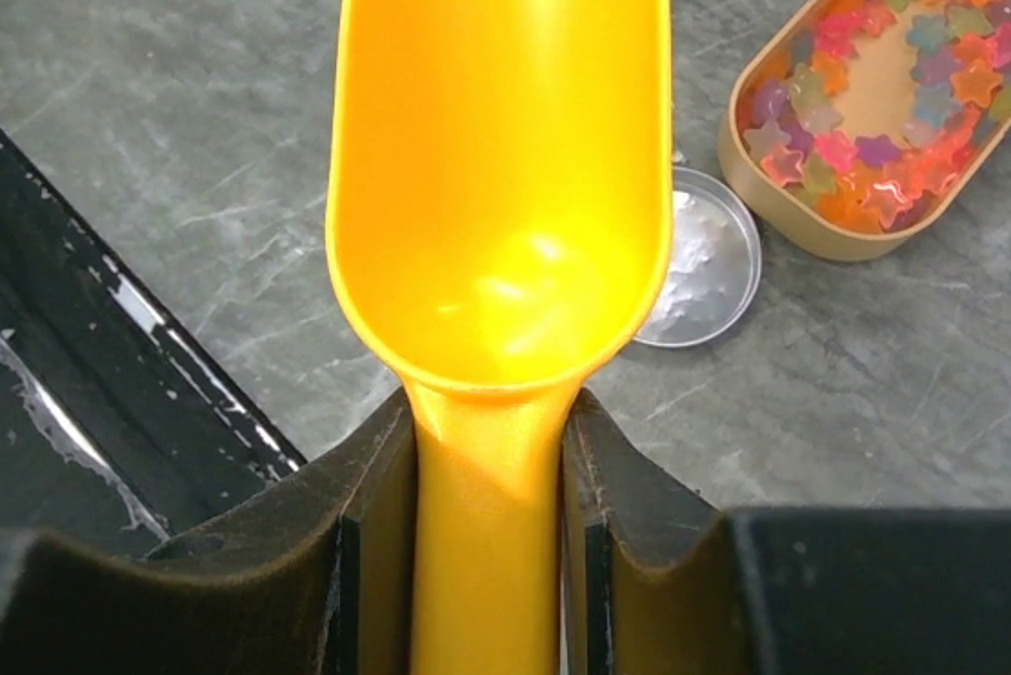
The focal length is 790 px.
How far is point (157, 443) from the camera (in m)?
0.359
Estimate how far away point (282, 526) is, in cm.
8.1
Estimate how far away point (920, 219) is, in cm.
34.3
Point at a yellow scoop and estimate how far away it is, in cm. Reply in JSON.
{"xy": [500, 115], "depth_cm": 15.3}
